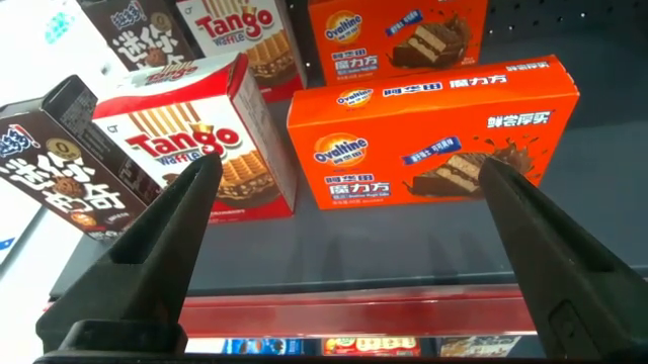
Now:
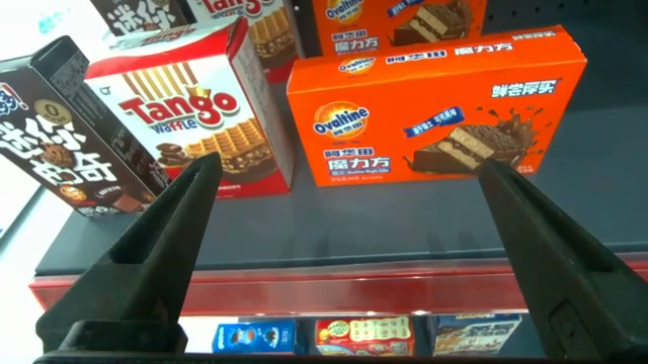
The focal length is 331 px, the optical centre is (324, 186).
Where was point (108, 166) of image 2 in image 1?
[117, 195]
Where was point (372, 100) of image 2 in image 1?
[370, 132]
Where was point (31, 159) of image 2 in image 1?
[43, 190]
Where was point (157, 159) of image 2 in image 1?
[163, 187]
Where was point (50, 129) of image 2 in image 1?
[60, 164]
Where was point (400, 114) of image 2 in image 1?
[398, 144]
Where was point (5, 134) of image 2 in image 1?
[18, 169]
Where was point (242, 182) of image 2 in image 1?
[246, 207]
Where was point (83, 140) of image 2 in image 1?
[92, 172]
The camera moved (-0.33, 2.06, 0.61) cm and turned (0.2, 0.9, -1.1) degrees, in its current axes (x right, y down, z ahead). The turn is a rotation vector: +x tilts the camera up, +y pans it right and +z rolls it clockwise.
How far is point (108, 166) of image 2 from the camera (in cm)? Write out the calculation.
In image 1: (117, 195)
Lens distortion: small
Without the rotation = (117, 195) rotated by (-0.2, -0.9, 1.1) degrees = (110, 192)
Parallax in y = 192 - 166 = 26 px
Pixels from centre = 192 - 186 = 6 px
Depth = (focal length * move down - pixels from centre * move ahead) / parallax = (331 * 2.06 - 6 * 0.61) / 26 = (681.86 - 3.66) / 26 = 678.2 / 26 = 26.1 cm
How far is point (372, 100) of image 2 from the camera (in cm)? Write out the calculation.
In image 1: (370, 132)
Lens distortion: small
Without the rotation = (370, 132) rotated by (-0.2, -0.9, 1.1) degrees = (366, 134)
Parallax in y = 134 - 100 = 34 px
Pixels from centre = 134 - 186 = -52 px
Depth = (focal length * move down - pixels from centre * move ahead) / parallax = (331 * 2.06 - (-52) * 0.61) / 34 = (681.86 - (-31.72)) / 34 = 713.58 / 34 = 21.0 cm
